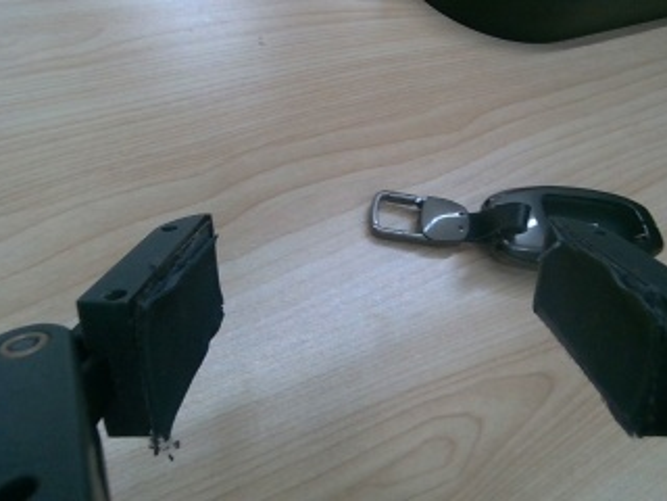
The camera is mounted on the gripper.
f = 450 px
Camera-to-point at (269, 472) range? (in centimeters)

14.6 cm.

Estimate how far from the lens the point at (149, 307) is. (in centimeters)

7.4 cm.

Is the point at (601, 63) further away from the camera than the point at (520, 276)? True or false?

True.

